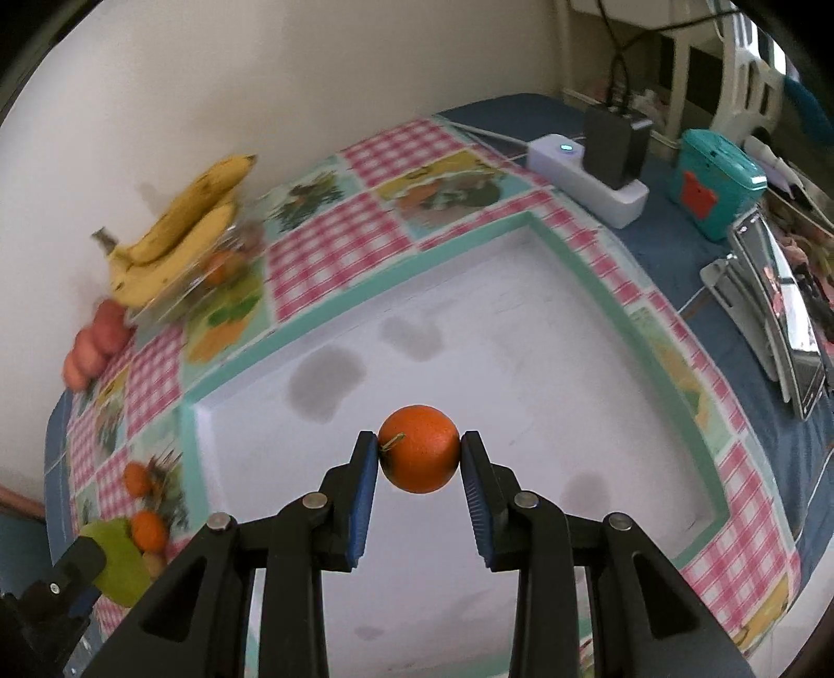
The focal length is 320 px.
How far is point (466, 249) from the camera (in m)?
0.200
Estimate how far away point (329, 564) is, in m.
0.064
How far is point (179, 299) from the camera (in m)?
0.250
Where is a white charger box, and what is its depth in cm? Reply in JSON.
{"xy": [554, 156], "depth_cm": 22.3}
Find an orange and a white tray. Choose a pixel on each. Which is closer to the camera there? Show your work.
Orange: at (418, 438), depth ~ 11.2 cm
White tray: at (493, 337), depth ~ 19.1 cm
Compare the depths: 11.2 < 19.1
Closer to the camera: orange
